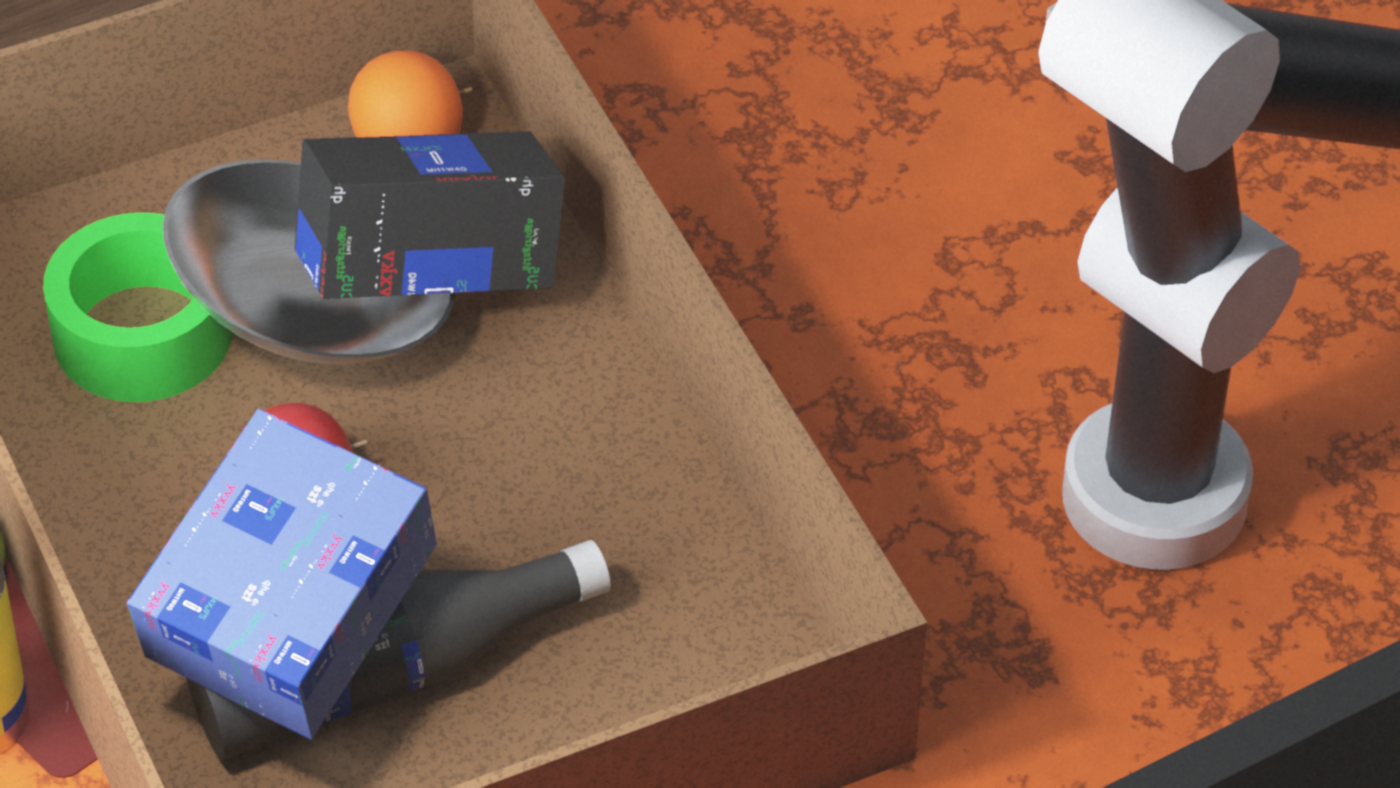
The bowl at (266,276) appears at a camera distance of 237 cm.
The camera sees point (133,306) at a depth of 241 cm.
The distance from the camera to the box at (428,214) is 231 cm.
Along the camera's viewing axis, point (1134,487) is 228 cm out.
